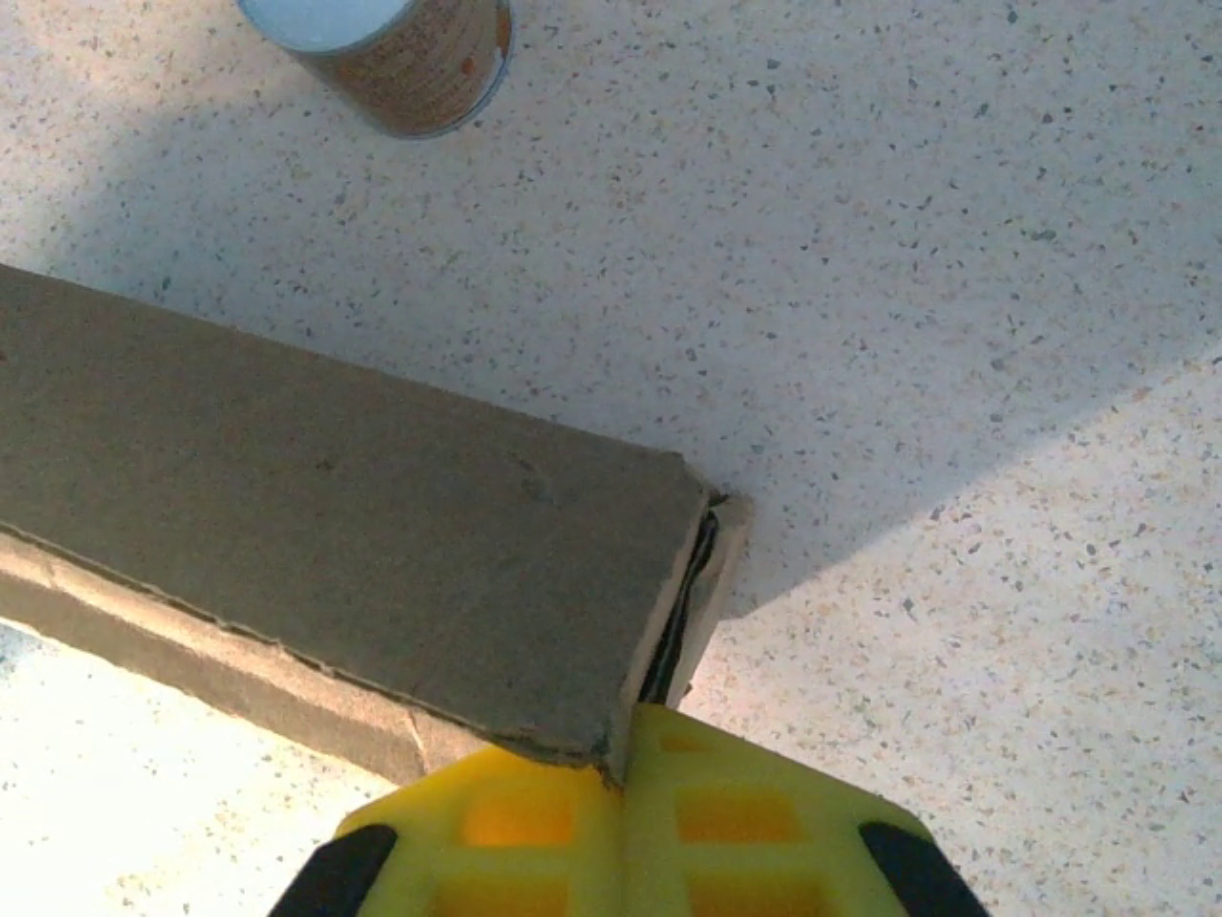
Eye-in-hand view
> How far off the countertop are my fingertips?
17.1 cm.
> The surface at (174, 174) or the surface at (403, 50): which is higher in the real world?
The surface at (403, 50).
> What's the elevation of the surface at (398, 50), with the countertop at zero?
5.1 cm.
